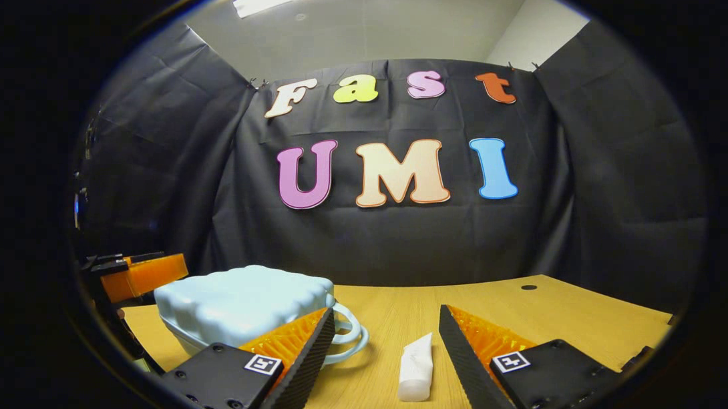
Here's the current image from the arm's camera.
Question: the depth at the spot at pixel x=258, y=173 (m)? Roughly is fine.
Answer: approximately 0.94 m

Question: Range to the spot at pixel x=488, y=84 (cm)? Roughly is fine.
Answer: approximately 89 cm

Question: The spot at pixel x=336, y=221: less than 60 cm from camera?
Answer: no

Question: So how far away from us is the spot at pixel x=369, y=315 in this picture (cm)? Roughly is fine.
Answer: approximately 47 cm

